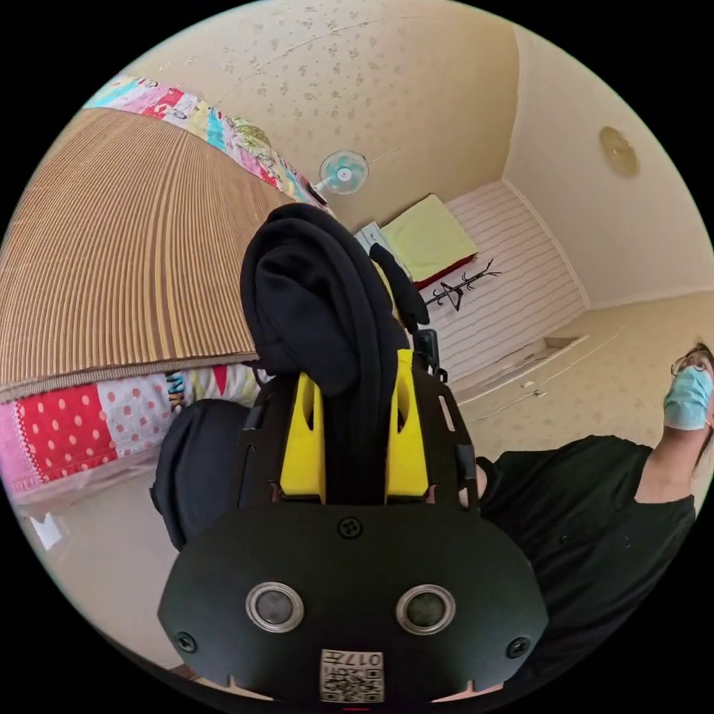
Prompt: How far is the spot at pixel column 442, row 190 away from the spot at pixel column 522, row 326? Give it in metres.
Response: 2.03 m

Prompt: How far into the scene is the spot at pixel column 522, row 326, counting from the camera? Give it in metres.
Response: 2.24 m

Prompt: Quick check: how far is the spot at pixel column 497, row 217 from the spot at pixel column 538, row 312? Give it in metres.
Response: 1.40 m

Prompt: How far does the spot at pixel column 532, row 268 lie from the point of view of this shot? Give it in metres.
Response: 2.05 m

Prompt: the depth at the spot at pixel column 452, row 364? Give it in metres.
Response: 2.67 m

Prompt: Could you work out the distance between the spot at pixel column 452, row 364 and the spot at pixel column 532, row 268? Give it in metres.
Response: 1.76 m

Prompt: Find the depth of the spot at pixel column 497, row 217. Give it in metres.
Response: 2.07 m

